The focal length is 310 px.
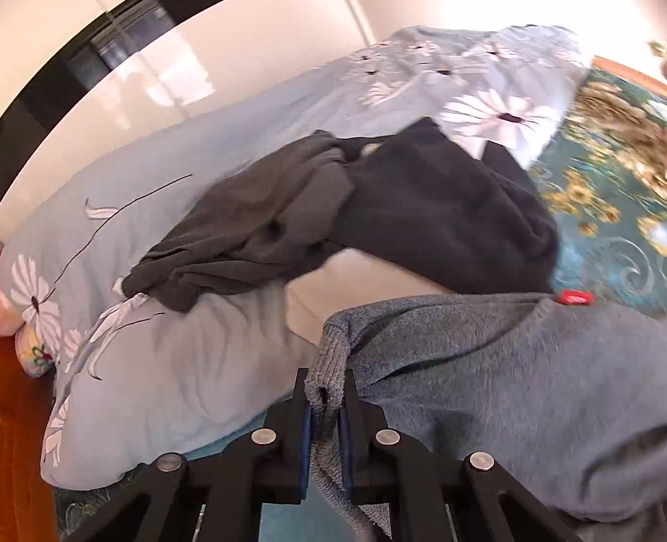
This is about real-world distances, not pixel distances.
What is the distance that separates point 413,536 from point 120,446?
336 mm

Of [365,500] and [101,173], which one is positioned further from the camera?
[101,173]

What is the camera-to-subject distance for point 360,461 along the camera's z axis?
0.07 m

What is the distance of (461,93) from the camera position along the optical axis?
1.316 feet

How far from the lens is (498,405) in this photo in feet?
0.48

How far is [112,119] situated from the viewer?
2.886ft

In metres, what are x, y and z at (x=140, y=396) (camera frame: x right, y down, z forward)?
(-0.193, 0.124, 0.244)

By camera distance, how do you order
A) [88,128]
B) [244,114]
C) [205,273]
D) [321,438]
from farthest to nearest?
[88,128] > [244,114] > [205,273] > [321,438]

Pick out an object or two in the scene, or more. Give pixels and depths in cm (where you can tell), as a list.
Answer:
- grey sweater (514, 369): 15.5 cm
- pale blue daisy-print duvet (196, 353): 27.5 cm
- small red tag (575, 298)

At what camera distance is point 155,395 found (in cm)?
24.9

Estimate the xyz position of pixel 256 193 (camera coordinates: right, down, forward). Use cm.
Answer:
(-7.3, -7.5, 28.1)

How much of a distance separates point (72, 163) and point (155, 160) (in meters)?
0.76

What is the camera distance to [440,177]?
0.26 meters

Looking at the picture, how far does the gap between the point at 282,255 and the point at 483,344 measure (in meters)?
0.18

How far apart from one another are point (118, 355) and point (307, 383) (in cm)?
27.4

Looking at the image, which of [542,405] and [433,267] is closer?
[542,405]

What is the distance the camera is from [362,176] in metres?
0.27

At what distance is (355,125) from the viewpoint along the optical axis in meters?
0.44
